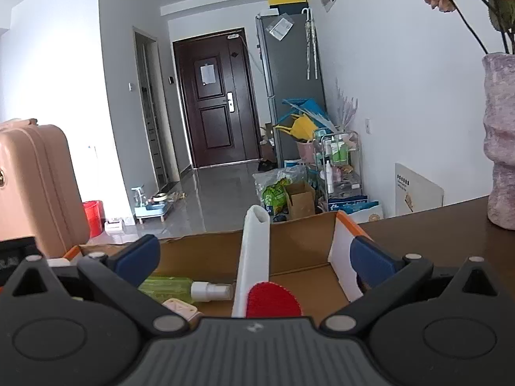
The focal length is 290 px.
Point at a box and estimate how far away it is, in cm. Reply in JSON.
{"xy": [299, 194], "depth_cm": 209.8}
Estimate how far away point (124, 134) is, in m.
2.703
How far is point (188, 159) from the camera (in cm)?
473.2
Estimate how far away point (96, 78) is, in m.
2.342
